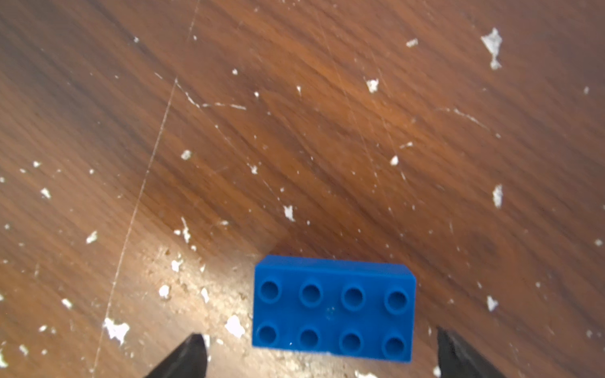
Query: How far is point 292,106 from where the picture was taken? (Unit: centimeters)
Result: approx. 12.7 centimeters
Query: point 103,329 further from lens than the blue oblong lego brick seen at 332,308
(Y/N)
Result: Y
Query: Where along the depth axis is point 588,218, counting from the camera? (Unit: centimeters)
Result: approx. 11.0 centimeters
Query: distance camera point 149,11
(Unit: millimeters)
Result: approx. 136 millimeters
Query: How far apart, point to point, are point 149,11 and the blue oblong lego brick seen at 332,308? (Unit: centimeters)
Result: approx. 15.3 centimeters
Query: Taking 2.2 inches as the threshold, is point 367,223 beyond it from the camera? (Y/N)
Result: Y
